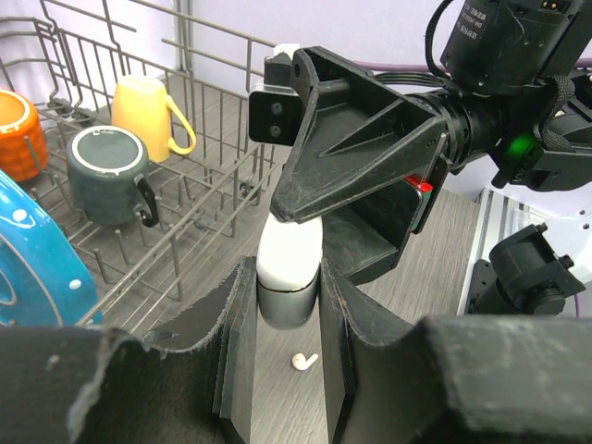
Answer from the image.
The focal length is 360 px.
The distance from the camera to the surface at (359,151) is 0.16 metres.
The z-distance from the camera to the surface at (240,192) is 0.55 metres.
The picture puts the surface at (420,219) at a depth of 0.20 metres.
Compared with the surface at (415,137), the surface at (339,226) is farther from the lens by 0.06 metres.
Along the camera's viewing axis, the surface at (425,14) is 0.58 metres out.
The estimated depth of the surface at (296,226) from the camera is 0.13 metres.
